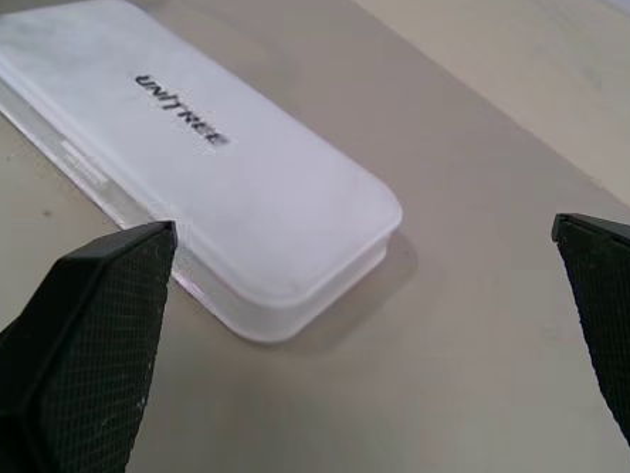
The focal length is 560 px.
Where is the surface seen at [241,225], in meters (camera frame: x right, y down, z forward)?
(-0.025, -0.004, 0.193)

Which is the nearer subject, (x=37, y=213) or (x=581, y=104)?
(x=37, y=213)

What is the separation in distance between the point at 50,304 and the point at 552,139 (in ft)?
1.232

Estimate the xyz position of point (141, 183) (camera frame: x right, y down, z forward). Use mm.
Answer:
(-60, -18, 194)

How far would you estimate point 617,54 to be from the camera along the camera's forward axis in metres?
0.548

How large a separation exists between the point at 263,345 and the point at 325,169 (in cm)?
7.4

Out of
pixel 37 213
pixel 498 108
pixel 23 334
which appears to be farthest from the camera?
pixel 498 108

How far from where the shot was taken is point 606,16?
636 mm

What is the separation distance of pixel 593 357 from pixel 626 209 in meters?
0.285

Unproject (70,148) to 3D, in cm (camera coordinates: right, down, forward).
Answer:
(-9.4, -3.4, 21.3)

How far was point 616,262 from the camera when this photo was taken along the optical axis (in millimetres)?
82

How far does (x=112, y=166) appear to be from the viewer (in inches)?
7.85

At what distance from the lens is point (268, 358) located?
0.642ft

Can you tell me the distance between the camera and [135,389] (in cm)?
8.3

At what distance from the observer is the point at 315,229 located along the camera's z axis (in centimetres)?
20.2

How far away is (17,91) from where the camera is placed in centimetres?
21.9

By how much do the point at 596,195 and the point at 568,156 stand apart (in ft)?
0.128

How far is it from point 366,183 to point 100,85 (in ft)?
0.382

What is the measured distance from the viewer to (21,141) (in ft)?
0.769

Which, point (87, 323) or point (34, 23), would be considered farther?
point (34, 23)

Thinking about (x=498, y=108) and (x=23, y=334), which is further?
(x=498, y=108)

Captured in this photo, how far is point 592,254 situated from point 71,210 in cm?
18.9

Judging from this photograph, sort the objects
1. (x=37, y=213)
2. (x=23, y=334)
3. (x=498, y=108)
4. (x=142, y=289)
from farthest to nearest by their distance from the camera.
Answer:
(x=498, y=108)
(x=37, y=213)
(x=142, y=289)
(x=23, y=334)
